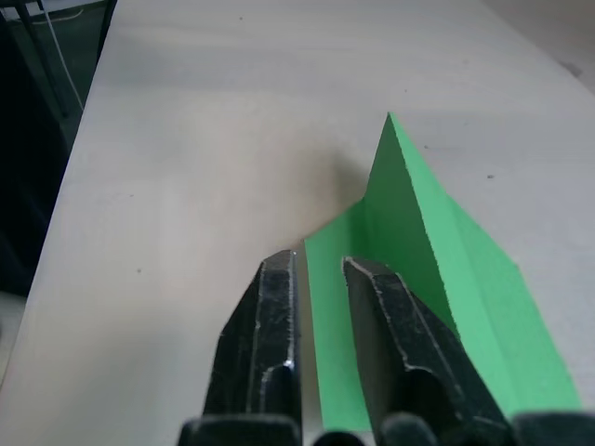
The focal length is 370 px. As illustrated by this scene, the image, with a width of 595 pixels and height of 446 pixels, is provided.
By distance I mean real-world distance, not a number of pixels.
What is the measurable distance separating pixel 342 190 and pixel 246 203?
0.165 ft

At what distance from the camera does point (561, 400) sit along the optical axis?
0.126 m

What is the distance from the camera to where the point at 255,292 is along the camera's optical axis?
0.238ft

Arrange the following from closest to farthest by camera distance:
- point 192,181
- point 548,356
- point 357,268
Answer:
point 357,268 → point 548,356 → point 192,181

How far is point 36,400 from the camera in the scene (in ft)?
0.352

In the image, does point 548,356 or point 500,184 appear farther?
point 500,184

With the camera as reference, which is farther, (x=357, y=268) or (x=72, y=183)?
(x=72, y=183)

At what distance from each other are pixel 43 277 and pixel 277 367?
0.116 meters

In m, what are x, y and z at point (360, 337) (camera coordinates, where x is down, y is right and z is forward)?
(0.025, 0.013, 0.079)

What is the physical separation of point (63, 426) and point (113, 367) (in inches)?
0.76

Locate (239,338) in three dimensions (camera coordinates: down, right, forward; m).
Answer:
(0.020, -0.010, 0.063)

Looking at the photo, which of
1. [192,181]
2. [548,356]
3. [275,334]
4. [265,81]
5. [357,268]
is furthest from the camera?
[265,81]

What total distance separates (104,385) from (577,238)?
0.219 metres

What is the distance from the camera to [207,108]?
216 mm

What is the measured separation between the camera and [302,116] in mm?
226

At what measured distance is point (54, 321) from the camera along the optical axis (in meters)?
0.123

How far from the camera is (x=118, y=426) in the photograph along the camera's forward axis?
107 millimetres

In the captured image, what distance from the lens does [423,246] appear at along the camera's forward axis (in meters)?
0.118

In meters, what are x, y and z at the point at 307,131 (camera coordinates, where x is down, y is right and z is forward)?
(-0.053, 0.005, 0.217)

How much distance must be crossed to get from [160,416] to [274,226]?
0.284 feet

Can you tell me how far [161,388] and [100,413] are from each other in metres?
0.018

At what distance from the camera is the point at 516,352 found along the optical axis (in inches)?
5.24

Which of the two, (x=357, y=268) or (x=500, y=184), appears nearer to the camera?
(x=357, y=268)
